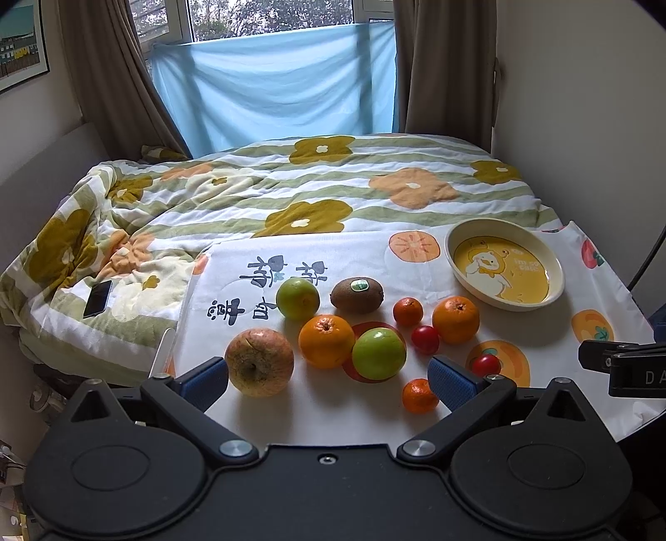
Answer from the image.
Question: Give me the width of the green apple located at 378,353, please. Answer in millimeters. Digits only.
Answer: 55

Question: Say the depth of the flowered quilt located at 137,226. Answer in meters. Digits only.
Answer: 0.957

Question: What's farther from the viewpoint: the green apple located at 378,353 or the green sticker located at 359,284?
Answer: green sticker

